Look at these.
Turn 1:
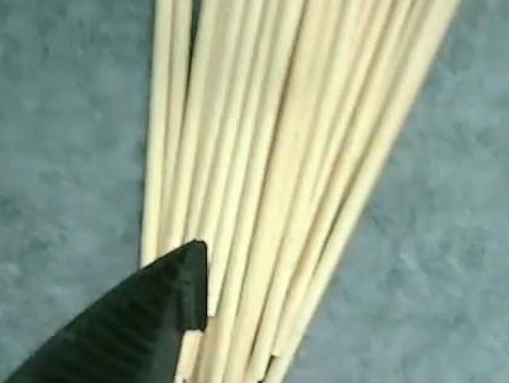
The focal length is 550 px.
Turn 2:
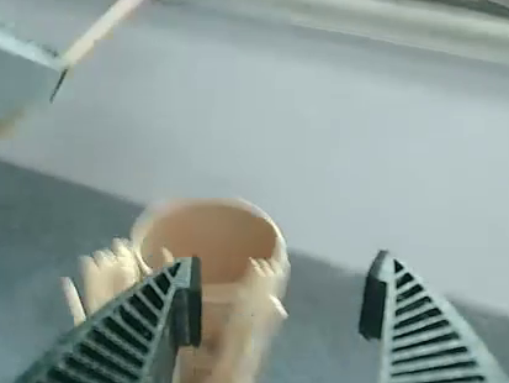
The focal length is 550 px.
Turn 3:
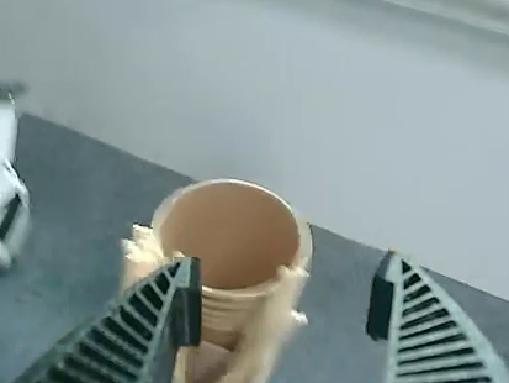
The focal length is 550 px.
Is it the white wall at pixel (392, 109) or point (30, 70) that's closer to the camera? the white wall at pixel (392, 109)
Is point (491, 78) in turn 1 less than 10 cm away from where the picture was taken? no
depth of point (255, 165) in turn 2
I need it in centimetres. 55.0 cm
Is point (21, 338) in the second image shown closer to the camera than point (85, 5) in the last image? yes
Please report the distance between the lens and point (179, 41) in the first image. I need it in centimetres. 17.9 cm
